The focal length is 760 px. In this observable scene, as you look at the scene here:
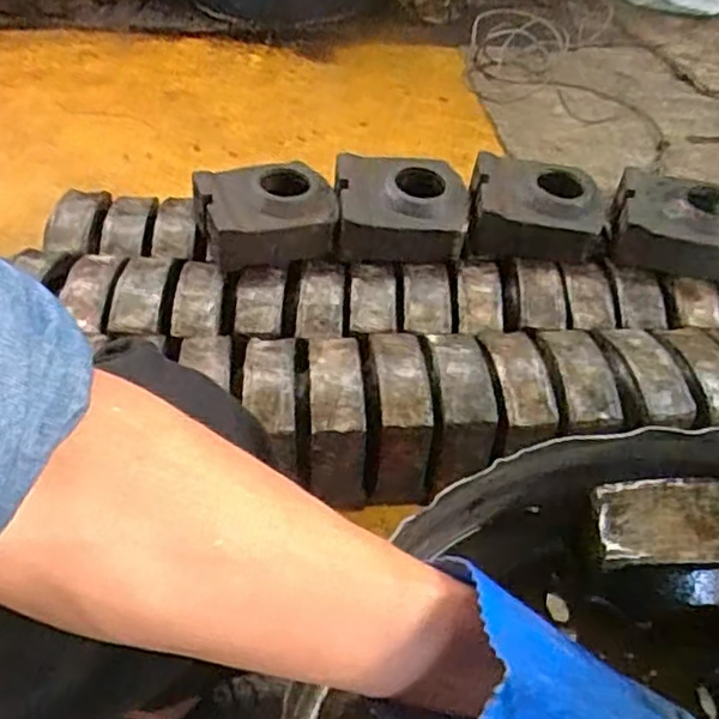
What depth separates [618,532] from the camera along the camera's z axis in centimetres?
50.9

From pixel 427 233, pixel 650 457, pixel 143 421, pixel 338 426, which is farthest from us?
pixel 427 233

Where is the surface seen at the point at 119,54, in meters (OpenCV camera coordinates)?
(-0.640, -0.812, 2.024)

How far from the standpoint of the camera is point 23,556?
27.7 cm

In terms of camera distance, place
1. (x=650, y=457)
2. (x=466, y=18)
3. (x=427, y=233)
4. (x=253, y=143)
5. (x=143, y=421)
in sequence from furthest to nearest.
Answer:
(x=466, y=18)
(x=253, y=143)
(x=427, y=233)
(x=650, y=457)
(x=143, y=421)

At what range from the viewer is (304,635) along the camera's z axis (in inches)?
12.36

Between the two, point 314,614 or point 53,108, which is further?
point 53,108

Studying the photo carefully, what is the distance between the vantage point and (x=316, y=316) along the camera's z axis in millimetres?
1030

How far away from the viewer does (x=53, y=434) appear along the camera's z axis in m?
0.268

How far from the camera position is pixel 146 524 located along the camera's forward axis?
287mm

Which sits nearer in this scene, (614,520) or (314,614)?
(314,614)

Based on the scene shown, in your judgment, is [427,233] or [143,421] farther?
[427,233]

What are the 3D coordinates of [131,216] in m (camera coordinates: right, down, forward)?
(-0.354, -0.222, 1.179)

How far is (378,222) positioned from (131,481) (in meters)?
0.829

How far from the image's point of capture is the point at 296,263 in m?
1.074

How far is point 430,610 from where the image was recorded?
1.080ft

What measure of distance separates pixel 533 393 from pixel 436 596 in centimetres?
61.5

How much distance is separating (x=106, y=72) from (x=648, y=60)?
58.45 inches

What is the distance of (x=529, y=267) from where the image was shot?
108.4 cm

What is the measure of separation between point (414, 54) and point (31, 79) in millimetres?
1034

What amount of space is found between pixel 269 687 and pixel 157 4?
7.245 feet

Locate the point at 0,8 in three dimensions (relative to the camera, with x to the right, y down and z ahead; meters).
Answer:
(-1.181, -1.154, 2.502)

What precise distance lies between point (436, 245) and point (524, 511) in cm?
55.9
